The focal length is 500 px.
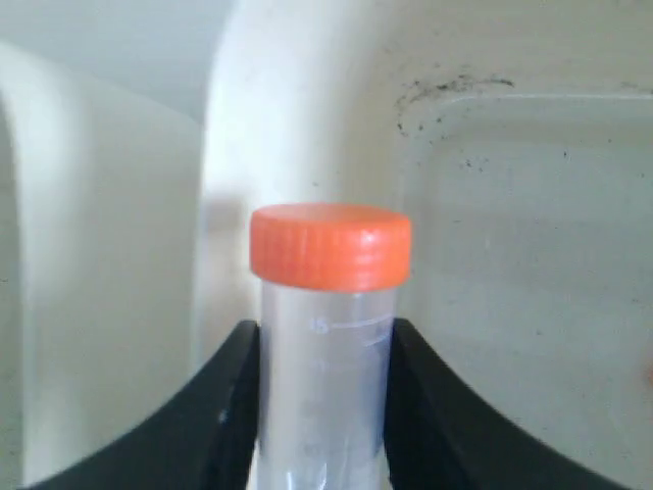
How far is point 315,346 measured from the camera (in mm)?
90

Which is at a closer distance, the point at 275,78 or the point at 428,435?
the point at 428,435

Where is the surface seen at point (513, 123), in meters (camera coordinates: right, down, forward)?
(0.086, -0.047, 0.230)

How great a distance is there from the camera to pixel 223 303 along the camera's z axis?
0.148 m

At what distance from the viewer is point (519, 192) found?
0.760ft

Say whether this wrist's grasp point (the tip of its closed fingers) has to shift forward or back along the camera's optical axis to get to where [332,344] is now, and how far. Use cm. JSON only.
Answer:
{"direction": "back", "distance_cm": 3.0}

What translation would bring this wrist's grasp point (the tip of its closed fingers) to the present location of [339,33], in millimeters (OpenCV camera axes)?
(5, -94, 41)

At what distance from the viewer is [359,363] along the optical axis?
0.092 m

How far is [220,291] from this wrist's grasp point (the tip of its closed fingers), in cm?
4.2

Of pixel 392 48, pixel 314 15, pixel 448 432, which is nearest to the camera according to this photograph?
pixel 448 432

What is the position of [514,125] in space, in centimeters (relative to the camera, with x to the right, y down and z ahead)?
(8.6, -4.6, 23.0)

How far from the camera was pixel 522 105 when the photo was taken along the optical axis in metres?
0.229

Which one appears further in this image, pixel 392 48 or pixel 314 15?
pixel 392 48

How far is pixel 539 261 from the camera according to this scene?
23.1 centimetres

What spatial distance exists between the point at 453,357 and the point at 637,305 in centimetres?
8.2

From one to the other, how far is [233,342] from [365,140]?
0.156 meters

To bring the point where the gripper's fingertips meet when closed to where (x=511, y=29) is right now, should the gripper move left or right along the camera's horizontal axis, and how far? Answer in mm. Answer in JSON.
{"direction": "right", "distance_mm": 67}

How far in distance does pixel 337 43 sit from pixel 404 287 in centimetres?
13.1

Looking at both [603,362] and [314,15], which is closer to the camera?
[314,15]

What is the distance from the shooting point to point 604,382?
0.734 ft

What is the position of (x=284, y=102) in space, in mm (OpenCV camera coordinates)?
(-13, -39, 160)

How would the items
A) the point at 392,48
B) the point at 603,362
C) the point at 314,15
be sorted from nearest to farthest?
the point at 314,15 < the point at 392,48 < the point at 603,362

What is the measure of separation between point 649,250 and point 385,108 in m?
0.128

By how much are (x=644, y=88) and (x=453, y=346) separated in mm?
140

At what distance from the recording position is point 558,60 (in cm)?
20.4

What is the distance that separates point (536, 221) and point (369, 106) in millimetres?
92

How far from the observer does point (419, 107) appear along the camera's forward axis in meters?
0.245
